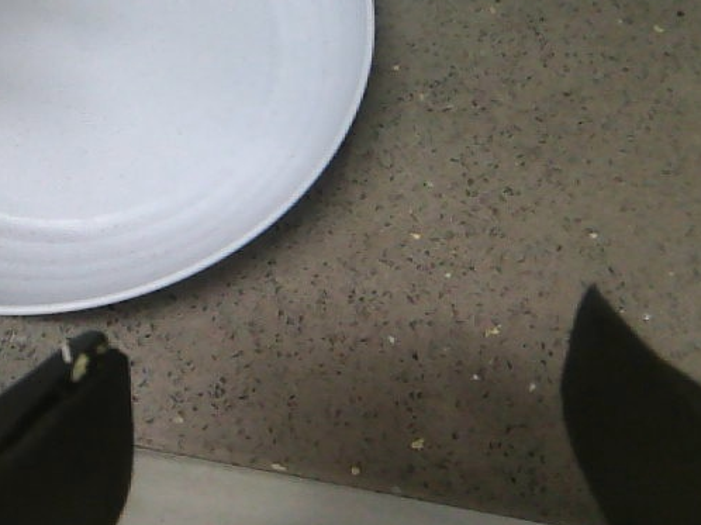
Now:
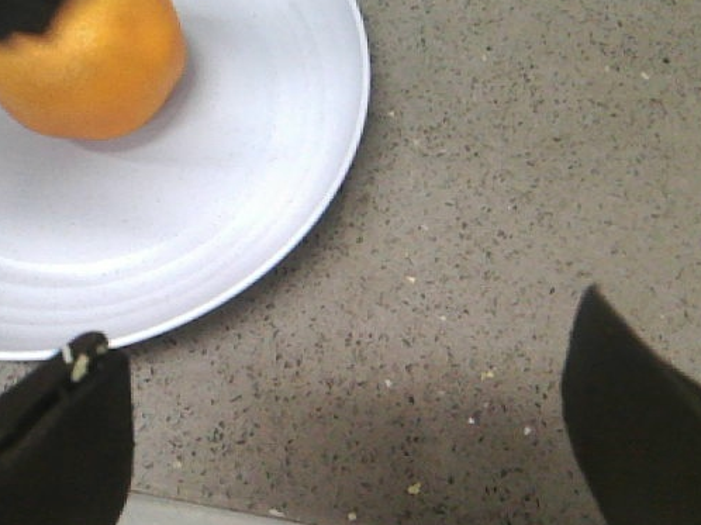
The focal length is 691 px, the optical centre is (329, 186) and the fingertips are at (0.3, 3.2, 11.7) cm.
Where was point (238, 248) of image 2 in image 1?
[239, 203]
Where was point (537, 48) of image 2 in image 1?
[547, 0]
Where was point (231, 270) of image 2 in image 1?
[231, 226]
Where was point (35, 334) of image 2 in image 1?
[33, 289]
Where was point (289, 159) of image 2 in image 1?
[290, 114]
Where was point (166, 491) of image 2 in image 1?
[168, 446]
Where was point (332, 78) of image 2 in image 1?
[335, 30]
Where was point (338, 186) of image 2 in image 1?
[340, 143]
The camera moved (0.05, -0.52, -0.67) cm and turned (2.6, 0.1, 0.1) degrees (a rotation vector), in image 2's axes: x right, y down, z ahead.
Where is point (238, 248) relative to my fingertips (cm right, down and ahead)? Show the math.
In image 1: (239, 203)
Lens distortion: small
Without the rotation = (239, 203) rotated by (-2.6, -0.1, -0.1) degrees = (238, 235)
Disparity in y = 235 - 248 = -13 px
Pixels from centre = 235 - 186 = 49 px
Depth = (focal length · move down - pixels from centre · move ahead) / disparity = (691 · (-0.52) - 49 · (-0.67)) / (-13) = (-359.32 - (-32.83)) / (-13) = -326.49 / (-13) = 25.1 cm
Right of the camera = (x - centre x) · depth / focal length = (238 - 329) · 25.1 / 691 = -3.3 cm
Down from the camera = (y - centre y) · depth / focal length = (248 - 186) · 25.1 / 691 = 2.3 cm
From the fingertips = (right, down, depth) - fingertips = (-3.3, 2.3, 25.1) - (0.3, 3.2, 11.7) = (-3.6, -0.9, 13.4) cm
Would closing now pinch that exact spot? no
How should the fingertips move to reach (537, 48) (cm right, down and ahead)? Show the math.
In image 1: (547, 0)
Lens distortion: small
Without the rotation = (547, 0) rotated by (-2.6, -0.1, -0.1) degrees = (543, 33)
Disparity in y = 33 - 48 = -15 px
Pixels from centre = 33 - 186 = -153 px
Depth = (focal length · move down - pixels from centre · move ahead) / disparity = (691 · (-0.52) - (-153) · (-0.67)) / (-15) = (-359.32 - 102.51) / (-15) = -461.83 / (-15) = 30.8 cm
Right of the camera = (x - centre x) · depth / focal length = (537 - 329) · 30.8 / 691 = 9.3 cm
Down from the camera = (y - centre y) · depth / focal length = (48 - 186) · 30.8 / 691 = -6.2 cm
From the fingertips = (right, down, depth) - fingertips = (9.3, -6.2, 30.8) - (0.3, 3.2, 11.7) = (9.0, -9.4, 19.1) cm
Would closing now pinch that exact spot? no
